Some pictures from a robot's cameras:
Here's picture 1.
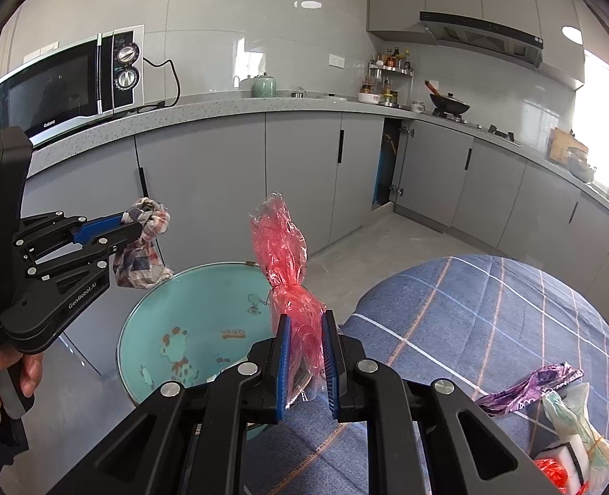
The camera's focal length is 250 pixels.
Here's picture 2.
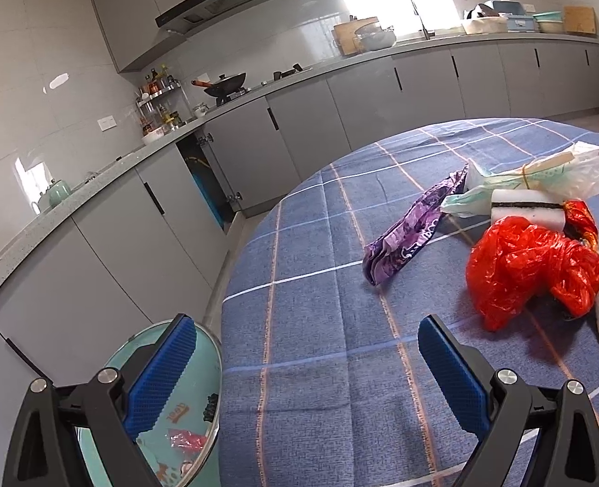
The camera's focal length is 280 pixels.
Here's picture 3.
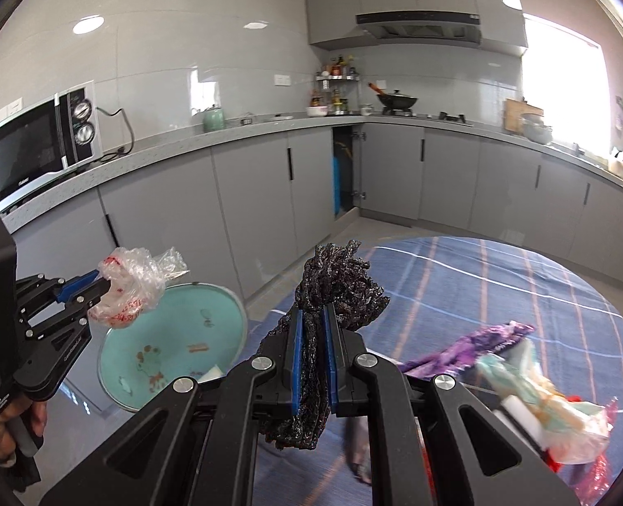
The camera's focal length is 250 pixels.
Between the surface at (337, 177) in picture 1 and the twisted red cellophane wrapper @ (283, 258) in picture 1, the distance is 1.029 metres.
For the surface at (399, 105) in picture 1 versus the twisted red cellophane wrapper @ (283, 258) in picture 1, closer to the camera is the twisted red cellophane wrapper @ (283, 258) in picture 1.
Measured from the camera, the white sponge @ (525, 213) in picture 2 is 0.142 metres away.
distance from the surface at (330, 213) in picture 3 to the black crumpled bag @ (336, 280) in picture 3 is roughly 1.431 metres
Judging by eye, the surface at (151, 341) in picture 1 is 0.256 metres from the camera.
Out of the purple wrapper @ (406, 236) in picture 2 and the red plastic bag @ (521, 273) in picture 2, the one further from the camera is the purple wrapper.
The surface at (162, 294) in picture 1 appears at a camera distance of 0.278 metres.
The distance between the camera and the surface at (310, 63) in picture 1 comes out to 1.336 metres.
